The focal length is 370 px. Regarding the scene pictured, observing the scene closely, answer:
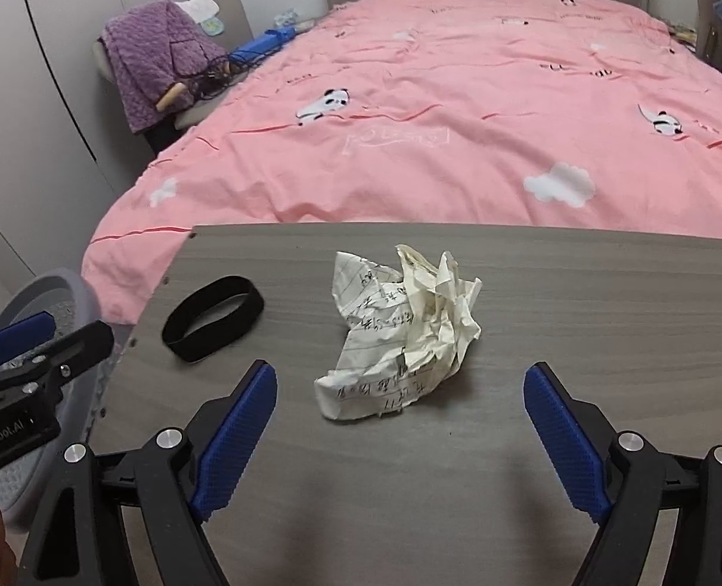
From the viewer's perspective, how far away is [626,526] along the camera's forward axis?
45 millimetres

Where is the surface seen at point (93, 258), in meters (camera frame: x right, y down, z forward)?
(-0.497, -0.053, 0.541)

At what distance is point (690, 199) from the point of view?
0.265 meters

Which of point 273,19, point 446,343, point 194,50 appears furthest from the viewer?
point 273,19

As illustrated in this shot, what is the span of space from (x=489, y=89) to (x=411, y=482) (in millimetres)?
557

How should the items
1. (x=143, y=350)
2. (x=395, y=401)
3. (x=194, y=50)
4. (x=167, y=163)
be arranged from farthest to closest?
(x=194, y=50) > (x=167, y=163) > (x=143, y=350) > (x=395, y=401)

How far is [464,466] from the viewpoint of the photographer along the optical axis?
0.473 ft

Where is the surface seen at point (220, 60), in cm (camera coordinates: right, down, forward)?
(-57.5, -88.4, 114.3)

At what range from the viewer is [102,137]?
112.1cm

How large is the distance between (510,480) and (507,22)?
1.243 metres

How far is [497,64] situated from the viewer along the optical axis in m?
0.567

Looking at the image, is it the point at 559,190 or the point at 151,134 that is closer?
the point at 559,190

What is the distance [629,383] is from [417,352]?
0.111 metres

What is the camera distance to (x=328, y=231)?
0.252m

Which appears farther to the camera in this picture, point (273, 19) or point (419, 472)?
point (273, 19)

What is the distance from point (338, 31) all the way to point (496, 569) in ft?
4.727

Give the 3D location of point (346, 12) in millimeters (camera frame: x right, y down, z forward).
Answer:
(-104, -1273, 1319)

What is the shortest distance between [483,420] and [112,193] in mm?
1612

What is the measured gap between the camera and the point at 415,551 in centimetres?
12.6

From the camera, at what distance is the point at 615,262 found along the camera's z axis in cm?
18.4

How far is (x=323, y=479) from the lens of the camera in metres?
0.155

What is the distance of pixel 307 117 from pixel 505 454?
0.559 m

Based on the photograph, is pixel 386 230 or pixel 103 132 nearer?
pixel 386 230
